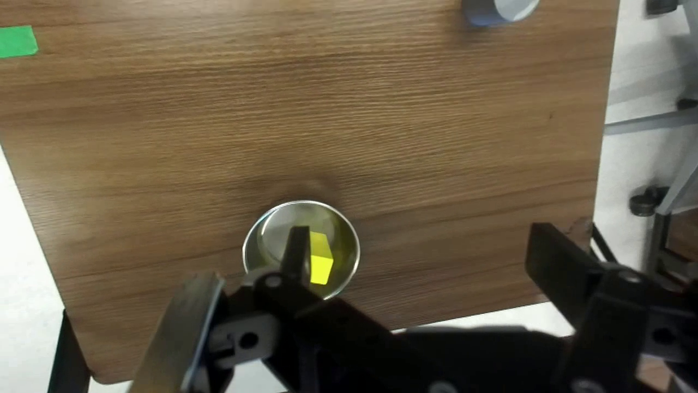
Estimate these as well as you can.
Distance of the point at (275, 234) from camera < 200 mm? True or false?
False.
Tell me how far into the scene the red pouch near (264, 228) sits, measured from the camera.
Red pouch not found.
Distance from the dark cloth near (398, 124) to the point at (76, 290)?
Not in this picture.
Which one is closer up, the block near (321, 262) or the point at (662, 57)?
The block near (321, 262).
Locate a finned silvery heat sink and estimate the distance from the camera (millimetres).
Not in the image.
